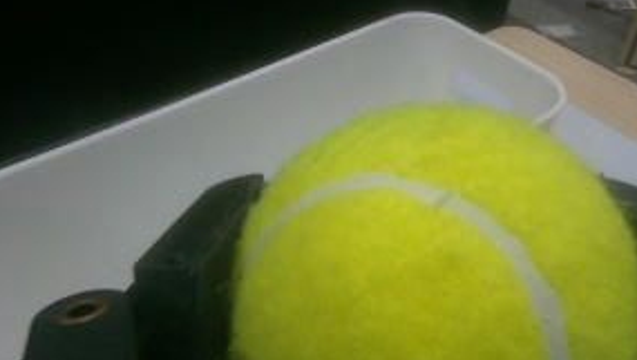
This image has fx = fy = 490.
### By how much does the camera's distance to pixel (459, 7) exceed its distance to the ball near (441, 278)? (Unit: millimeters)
1275 millimetres

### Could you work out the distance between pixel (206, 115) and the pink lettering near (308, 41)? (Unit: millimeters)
Pink lettering not found

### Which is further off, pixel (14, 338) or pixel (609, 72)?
Pixel (609, 72)

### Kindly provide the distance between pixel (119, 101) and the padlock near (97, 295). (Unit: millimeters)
Not in the image

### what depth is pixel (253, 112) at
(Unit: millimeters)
218 millimetres

